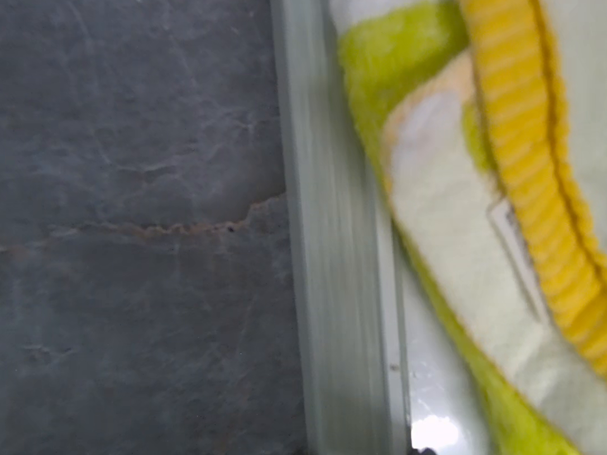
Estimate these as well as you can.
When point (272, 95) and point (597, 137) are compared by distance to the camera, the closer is point (597, 137).
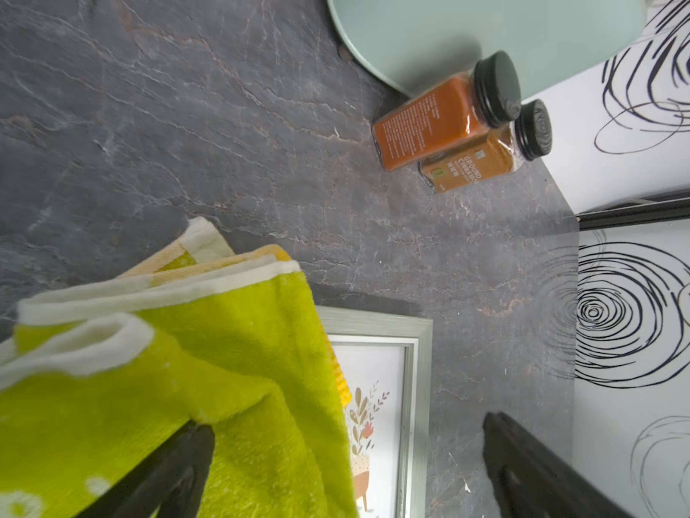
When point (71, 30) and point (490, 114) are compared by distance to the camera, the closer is point (71, 30).
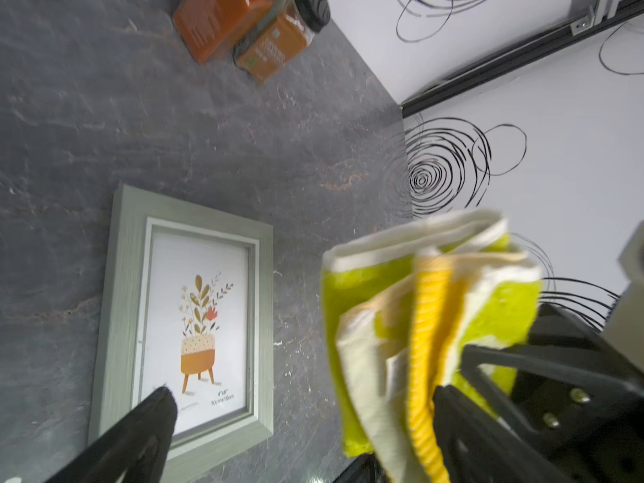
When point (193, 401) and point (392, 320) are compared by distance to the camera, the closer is point (392, 320).
